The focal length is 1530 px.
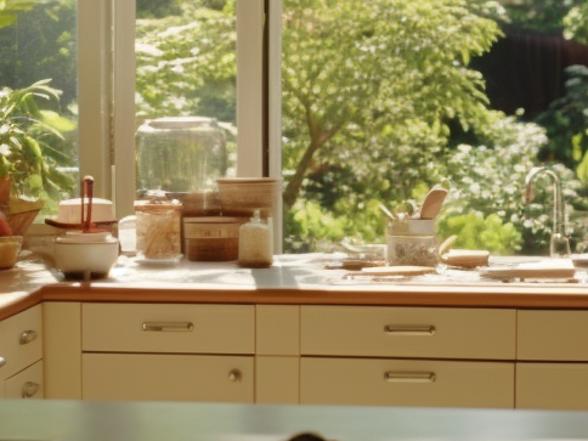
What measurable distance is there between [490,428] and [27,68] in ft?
10.0

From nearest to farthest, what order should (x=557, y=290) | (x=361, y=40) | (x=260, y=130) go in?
1. (x=557, y=290)
2. (x=260, y=130)
3. (x=361, y=40)

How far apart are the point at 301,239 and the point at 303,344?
544 centimetres

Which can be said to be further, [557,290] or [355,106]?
[355,106]

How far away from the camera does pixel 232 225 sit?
14.7ft

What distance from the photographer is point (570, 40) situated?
31.8 feet

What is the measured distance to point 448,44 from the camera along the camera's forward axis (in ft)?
31.1

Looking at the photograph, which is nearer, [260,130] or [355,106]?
[260,130]

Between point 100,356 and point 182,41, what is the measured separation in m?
1.68

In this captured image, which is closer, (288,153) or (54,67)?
(54,67)

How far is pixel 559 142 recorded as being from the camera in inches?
382

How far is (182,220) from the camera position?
14.9ft

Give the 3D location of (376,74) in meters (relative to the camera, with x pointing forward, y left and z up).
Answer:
(9.42, -0.51, 0.90)

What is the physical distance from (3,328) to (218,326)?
1.96 feet

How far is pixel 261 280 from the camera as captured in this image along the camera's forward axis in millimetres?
4175

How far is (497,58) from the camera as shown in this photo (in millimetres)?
9775

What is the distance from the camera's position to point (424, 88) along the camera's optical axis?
9524 millimetres

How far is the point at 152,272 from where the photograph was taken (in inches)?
170

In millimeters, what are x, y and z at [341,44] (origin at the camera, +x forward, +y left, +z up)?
(9367, -295, 1082)

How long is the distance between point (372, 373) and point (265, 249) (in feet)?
1.86

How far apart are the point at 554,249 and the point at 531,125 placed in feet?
16.9

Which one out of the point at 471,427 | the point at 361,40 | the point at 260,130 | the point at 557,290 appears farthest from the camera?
the point at 361,40

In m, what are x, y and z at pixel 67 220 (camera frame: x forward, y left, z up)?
(4.42, 0.65, 0.00)
